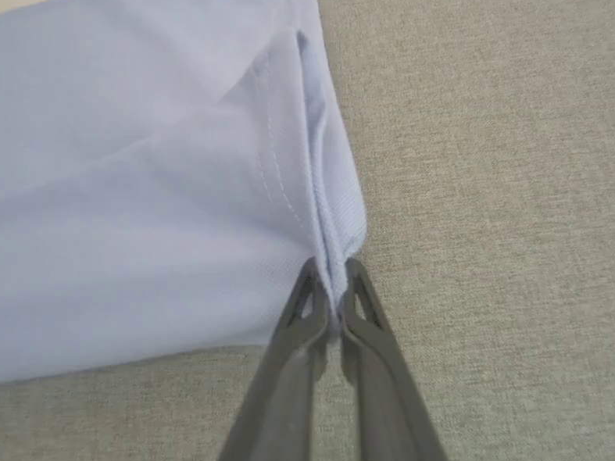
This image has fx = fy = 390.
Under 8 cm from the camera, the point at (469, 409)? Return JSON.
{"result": false}
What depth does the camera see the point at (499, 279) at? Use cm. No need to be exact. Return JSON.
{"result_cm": 15}
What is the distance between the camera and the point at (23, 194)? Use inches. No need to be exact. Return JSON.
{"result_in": 8}
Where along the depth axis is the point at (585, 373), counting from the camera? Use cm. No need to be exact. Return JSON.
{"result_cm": 13}
